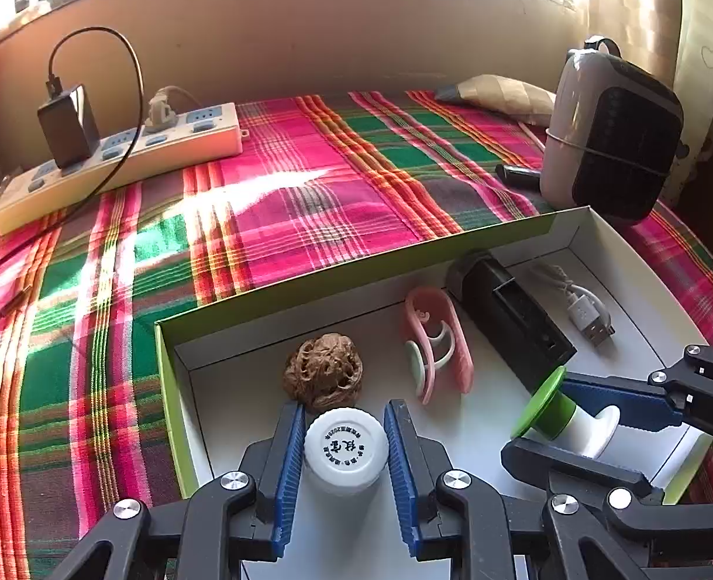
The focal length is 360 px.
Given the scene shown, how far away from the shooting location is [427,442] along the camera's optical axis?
0.094 meters

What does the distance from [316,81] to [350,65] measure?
0.052m

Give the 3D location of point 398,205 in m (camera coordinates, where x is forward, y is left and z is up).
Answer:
(0.230, -0.027, 0.055)

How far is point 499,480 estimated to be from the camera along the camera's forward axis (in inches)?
4.58

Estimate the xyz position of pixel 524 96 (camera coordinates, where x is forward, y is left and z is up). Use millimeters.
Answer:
(358, -204, 238)

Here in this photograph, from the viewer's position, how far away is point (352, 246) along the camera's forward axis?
0.653 ft

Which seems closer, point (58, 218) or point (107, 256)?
point (107, 256)

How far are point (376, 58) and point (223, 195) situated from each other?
1.148ft

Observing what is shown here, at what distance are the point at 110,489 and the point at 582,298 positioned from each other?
238 millimetres

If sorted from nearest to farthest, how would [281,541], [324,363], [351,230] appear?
[281,541]
[324,363]
[351,230]

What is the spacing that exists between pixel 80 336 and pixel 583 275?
0.294 meters

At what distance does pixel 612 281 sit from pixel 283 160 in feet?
0.821

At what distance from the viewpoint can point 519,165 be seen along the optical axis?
29.7 centimetres

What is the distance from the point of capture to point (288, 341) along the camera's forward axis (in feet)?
0.498

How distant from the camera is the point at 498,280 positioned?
0.506 feet

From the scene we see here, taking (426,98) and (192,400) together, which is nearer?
(192,400)

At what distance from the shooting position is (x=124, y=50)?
0.993 feet

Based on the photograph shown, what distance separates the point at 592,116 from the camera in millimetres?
178

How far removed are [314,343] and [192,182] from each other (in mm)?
188

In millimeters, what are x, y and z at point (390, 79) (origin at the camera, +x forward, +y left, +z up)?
(457, -51, 305)

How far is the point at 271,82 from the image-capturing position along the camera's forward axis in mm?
410

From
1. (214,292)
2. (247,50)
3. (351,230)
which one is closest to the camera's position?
(214,292)

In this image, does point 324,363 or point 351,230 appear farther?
point 351,230
